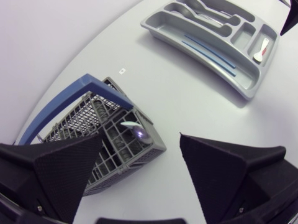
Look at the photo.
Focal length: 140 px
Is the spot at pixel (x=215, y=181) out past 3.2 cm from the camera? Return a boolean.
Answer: True
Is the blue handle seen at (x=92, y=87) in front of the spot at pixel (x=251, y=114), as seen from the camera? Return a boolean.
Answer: True
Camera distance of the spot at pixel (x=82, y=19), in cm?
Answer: The camera is 41.7 cm from the spot at pixel (x=82, y=19).
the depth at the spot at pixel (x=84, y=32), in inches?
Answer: 18.4 in, roughly.
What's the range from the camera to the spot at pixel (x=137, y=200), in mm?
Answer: It's roughly 268 mm from the lens.
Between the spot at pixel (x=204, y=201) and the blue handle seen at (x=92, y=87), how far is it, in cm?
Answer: It comes to 14.0 cm.
